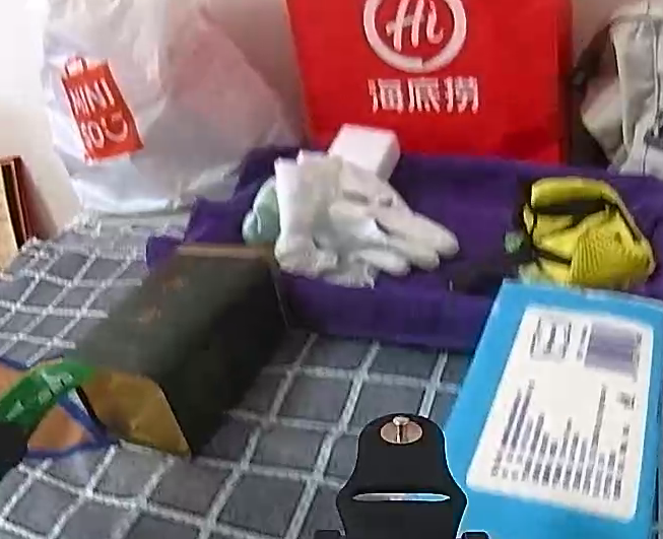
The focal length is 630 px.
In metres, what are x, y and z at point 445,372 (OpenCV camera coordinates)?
(0.065, 0.059, 0.353)

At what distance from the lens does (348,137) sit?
533 millimetres

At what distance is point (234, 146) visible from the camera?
0.569 m

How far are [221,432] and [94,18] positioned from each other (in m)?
0.376

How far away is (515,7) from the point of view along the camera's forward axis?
1.476 ft

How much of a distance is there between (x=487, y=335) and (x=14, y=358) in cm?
35.9

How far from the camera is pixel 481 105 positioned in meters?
0.503

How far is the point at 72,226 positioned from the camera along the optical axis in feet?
2.053

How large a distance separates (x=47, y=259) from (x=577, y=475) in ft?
1.745

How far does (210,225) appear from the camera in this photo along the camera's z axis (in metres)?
0.485

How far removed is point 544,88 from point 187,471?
391 millimetres

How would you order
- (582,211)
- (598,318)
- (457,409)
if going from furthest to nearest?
(582,211), (598,318), (457,409)

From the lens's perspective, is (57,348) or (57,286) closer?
(57,348)

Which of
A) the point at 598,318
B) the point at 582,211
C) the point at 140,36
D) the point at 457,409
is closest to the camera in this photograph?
the point at 457,409

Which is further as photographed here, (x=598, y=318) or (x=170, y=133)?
(x=170, y=133)

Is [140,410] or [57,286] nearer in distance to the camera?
[140,410]

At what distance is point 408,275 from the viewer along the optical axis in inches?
17.25

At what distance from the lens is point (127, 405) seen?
0.324 metres

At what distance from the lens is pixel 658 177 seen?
1.491 ft

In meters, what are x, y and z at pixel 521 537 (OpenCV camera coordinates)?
(0.065, 0.091, 0.193)

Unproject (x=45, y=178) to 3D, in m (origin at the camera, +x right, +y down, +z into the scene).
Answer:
(-0.447, -0.158, 0.905)

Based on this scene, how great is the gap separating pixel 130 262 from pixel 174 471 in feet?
0.876

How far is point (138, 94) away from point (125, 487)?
1.111 ft
